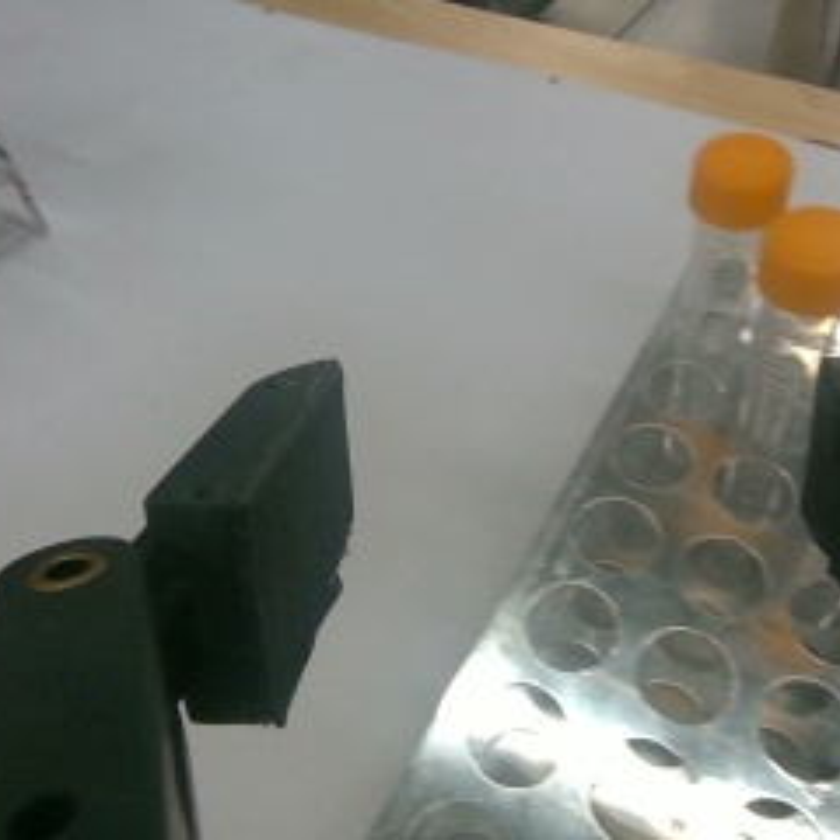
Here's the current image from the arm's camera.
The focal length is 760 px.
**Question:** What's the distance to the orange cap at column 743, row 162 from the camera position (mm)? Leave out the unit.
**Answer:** 155

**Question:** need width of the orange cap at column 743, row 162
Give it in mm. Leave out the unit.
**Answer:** 19

